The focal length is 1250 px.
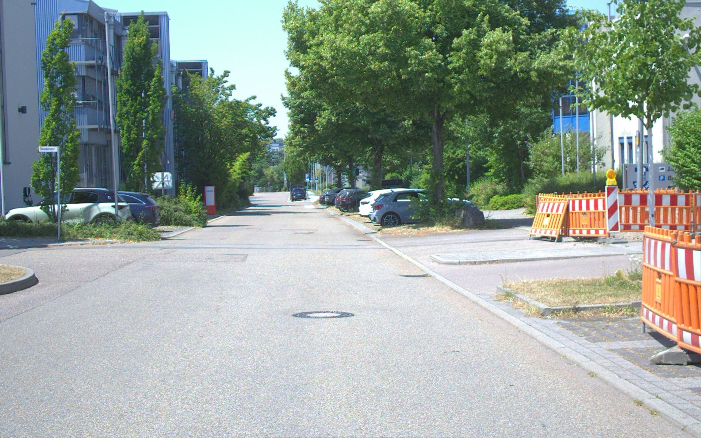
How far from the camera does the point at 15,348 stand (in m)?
13.2

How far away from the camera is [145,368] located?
37.8ft

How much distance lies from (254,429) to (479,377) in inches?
115

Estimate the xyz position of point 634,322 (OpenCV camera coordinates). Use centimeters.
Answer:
(332, 124, 1449)

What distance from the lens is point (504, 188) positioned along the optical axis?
208ft

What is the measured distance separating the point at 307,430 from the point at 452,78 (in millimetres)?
31641

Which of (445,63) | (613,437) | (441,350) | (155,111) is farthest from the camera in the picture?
(155,111)

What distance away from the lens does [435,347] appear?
13.0 m

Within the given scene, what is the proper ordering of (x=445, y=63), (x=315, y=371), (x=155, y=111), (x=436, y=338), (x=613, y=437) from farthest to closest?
1. (x=155, y=111)
2. (x=445, y=63)
3. (x=436, y=338)
4. (x=315, y=371)
5. (x=613, y=437)

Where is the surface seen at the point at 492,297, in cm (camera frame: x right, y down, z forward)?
(209, 119, 1814)

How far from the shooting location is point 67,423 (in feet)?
28.9

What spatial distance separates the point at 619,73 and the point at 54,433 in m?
10.7

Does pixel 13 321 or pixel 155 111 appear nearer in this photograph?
pixel 13 321

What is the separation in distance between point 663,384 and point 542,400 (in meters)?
1.22

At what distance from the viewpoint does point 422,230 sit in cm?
4127

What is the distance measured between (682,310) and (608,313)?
11.0 ft

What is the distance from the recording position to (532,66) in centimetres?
3964

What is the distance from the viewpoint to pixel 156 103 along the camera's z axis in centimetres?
5300

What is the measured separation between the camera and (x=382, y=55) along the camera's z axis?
40.7 m

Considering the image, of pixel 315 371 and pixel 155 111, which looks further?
pixel 155 111

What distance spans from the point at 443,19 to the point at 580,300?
82.1 ft

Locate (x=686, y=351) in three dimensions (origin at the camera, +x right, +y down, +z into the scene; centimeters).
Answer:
(321, 129, 1189)

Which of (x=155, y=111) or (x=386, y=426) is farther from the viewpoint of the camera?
(x=155, y=111)
